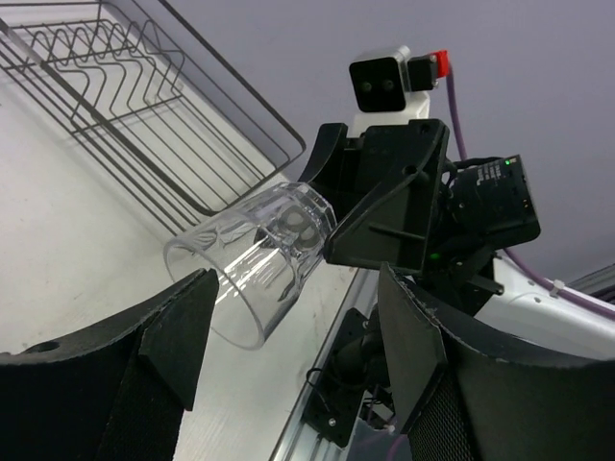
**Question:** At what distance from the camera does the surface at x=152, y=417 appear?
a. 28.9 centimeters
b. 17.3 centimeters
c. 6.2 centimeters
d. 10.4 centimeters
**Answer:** d

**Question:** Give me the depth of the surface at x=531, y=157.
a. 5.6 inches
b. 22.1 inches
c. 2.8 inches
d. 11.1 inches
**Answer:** b

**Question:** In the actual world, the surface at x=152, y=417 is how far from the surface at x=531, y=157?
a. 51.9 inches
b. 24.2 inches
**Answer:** b

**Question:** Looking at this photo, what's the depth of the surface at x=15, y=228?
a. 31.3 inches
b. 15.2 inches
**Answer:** b

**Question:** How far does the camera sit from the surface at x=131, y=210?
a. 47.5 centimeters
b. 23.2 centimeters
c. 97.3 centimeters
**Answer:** a

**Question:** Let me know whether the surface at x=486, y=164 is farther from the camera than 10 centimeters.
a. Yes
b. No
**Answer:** a

